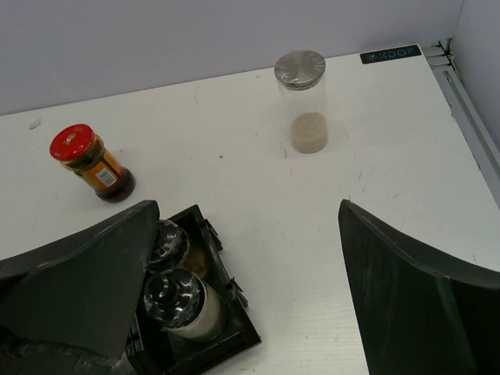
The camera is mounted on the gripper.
* **the silver-lidded jar located at x=188, y=309 or the silver lid located at x=299, y=70 farther away:** the silver lid
* **the silver lid located at x=299, y=70 - width:** 7 centimeters
* **camera-to-black tray distance:** 38 centimeters
